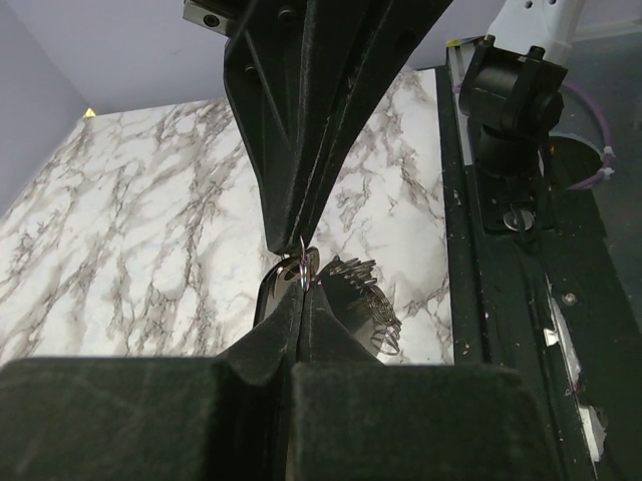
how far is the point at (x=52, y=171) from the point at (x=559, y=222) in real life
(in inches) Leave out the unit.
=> 31.7
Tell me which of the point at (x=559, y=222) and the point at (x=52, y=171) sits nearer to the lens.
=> point at (x=559, y=222)
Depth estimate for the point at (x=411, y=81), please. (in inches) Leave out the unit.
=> 24.6
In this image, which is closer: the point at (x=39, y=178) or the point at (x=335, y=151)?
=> point at (x=335, y=151)
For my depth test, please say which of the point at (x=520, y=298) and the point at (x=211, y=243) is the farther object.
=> point at (x=211, y=243)
